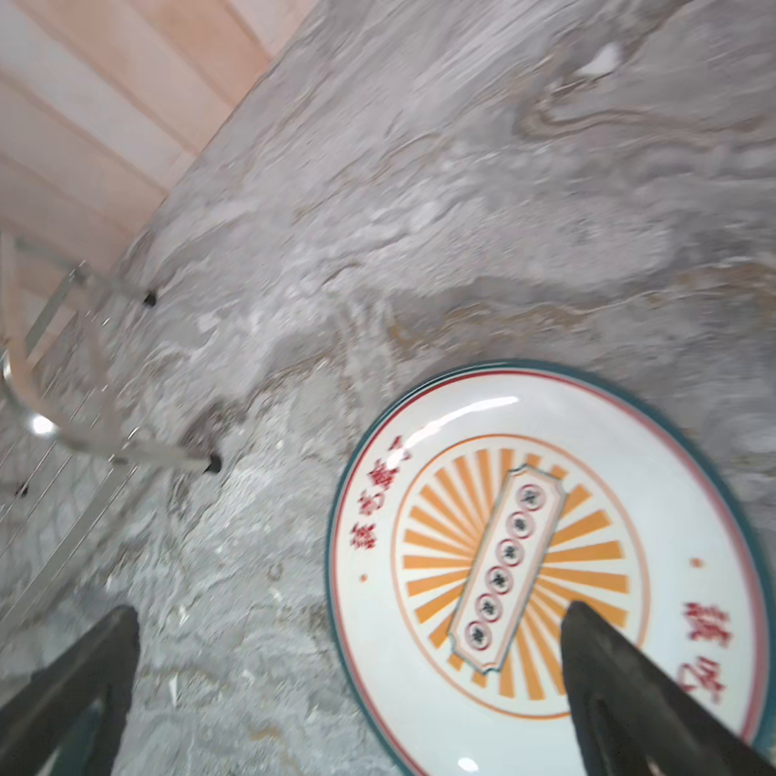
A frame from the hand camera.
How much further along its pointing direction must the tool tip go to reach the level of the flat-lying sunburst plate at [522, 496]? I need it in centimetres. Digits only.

11.2

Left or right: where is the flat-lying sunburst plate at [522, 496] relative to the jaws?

right

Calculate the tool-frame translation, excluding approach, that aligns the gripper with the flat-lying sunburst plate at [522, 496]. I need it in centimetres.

right by 9.2; down by 6.3

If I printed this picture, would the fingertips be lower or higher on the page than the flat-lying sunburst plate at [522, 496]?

lower

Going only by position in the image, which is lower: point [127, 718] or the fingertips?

point [127, 718]

